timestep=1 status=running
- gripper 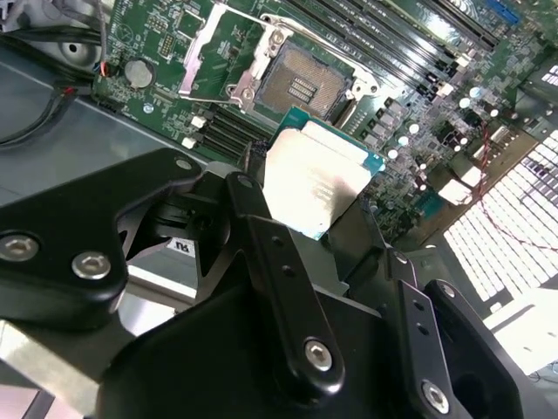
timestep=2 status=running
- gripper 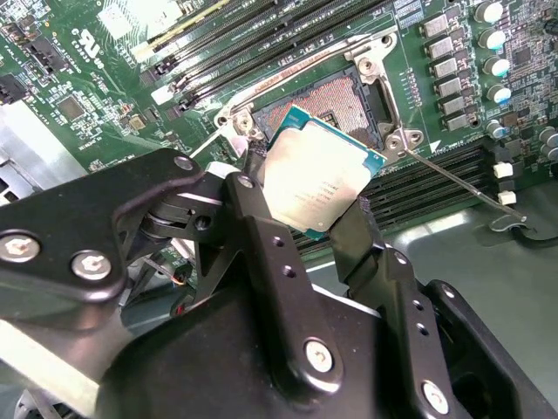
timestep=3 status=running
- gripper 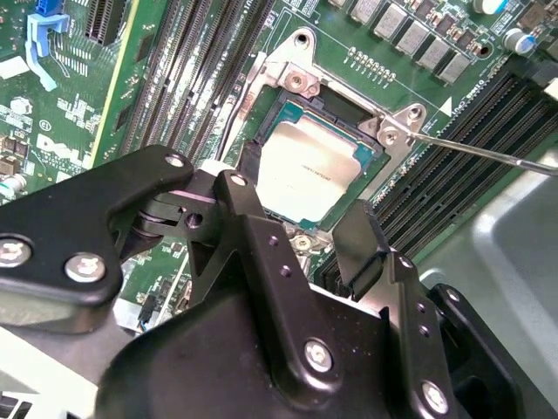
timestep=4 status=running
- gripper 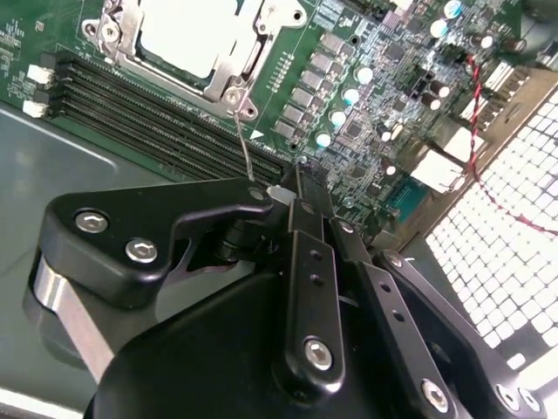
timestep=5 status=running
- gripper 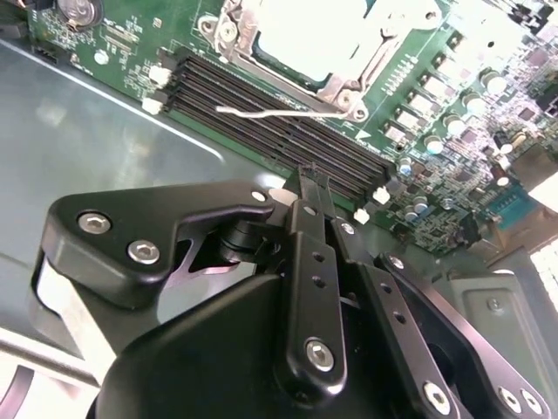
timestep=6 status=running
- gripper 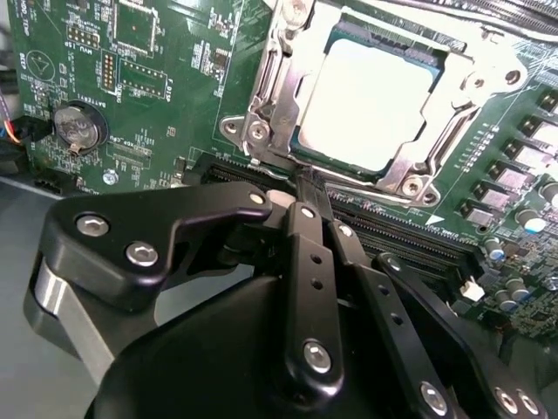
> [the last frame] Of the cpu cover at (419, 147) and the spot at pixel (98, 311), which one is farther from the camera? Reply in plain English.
Looking at the spot at pixel (98, 311) and the cpu cover at (419, 147), the one further back is the cpu cover at (419, 147).
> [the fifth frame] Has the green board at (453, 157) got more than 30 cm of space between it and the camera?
nope
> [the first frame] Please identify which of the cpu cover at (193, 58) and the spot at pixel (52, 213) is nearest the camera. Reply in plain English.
Of the cpu cover at (193, 58) and the spot at pixel (52, 213), the shallower in depth is the spot at pixel (52, 213).
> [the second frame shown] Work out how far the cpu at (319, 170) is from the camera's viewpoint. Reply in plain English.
The range from the camera to the cpu at (319, 170) is 15 cm.
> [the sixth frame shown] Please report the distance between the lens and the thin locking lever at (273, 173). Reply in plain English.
As far as I can tell, the thin locking lever at (273, 173) is 16 cm from the camera.
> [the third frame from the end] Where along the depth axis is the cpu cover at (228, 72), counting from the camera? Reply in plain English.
The cpu cover at (228, 72) lies at roughly 18 cm from the camera.
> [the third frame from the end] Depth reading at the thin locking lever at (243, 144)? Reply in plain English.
The z-distance from the camera to the thin locking lever at (243, 144) is 21 cm.
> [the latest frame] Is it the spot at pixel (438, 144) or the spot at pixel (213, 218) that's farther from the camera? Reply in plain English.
Of the spot at pixel (438, 144) and the spot at pixel (213, 218), the more distant from the viewpoint is the spot at pixel (438, 144).
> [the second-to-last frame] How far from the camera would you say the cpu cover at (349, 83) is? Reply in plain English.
The z-distance from the camera to the cpu cover at (349, 83) is 18 cm.
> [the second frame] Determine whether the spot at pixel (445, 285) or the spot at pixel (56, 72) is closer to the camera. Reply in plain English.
Checking the spot at pixel (445, 285) against the spot at pixel (56, 72), the one with less depth is the spot at pixel (445, 285).
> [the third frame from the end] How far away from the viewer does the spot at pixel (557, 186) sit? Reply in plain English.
Relative to the camera, the spot at pixel (557, 186) sits at a depth of 13 cm.
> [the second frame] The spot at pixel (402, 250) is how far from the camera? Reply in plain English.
Relative to the camera, the spot at pixel (402, 250) sits at a depth of 23 cm.
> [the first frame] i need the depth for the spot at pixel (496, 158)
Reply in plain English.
From the lens, the spot at pixel (496, 158) is about 28 cm away.
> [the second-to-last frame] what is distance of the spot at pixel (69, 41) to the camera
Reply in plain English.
The depth of the spot at pixel (69, 41) is 20 cm.
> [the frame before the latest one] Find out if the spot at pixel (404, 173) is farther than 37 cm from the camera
nope
